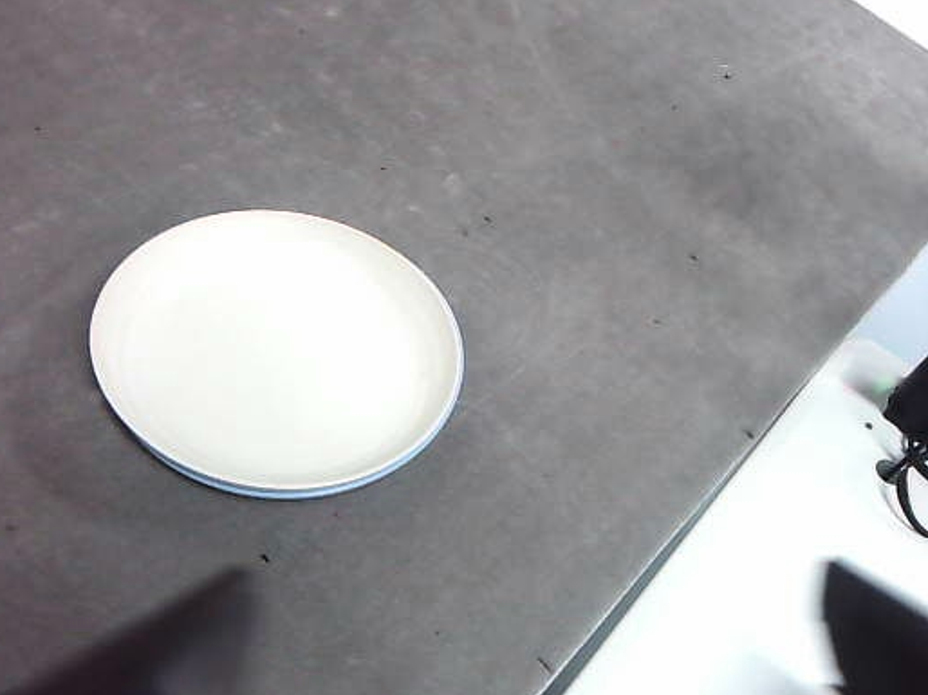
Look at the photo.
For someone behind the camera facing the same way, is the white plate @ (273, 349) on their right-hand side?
no
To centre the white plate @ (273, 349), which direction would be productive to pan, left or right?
left
